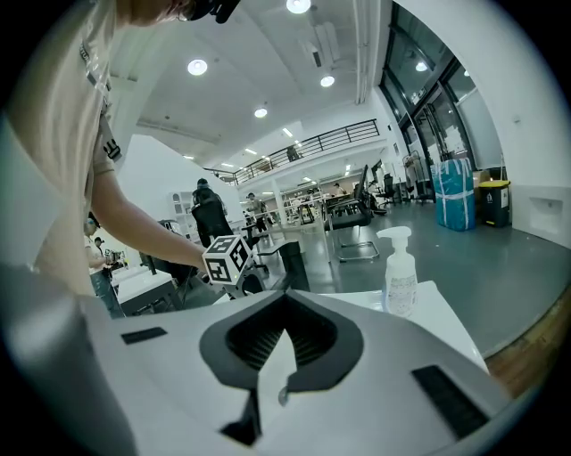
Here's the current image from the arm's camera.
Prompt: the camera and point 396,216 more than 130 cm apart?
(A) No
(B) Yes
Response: (B) Yes

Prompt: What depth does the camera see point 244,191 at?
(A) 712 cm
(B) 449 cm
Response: (A) 712 cm

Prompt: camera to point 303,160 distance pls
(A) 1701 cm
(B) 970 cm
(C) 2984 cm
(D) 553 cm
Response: (D) 553 cm

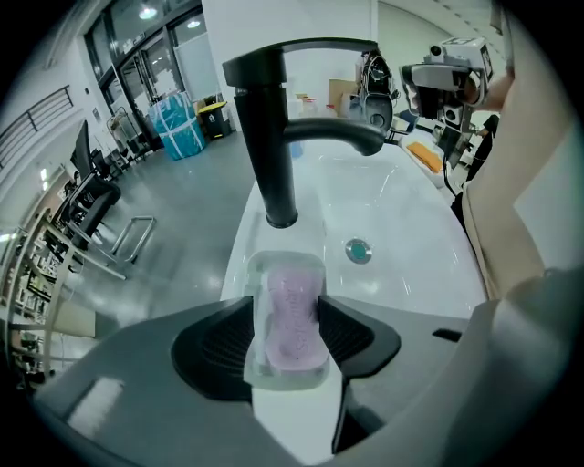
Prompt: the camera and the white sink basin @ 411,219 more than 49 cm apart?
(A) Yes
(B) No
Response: (B) No

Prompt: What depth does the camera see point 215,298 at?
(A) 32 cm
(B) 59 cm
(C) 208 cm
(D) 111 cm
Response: (B) 59 cm

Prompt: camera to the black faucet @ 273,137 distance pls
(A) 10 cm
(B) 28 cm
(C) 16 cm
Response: (A) 10 cm

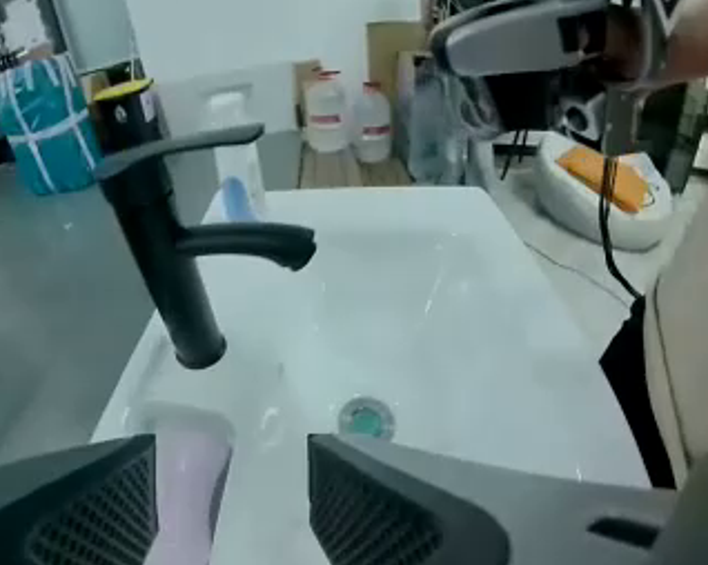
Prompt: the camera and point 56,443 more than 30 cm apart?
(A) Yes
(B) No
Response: (A) Yes

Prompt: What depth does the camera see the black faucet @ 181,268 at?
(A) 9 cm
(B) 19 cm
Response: (B) 19 cm

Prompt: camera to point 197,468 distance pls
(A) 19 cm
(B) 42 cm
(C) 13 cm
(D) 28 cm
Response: (A) 19 cm

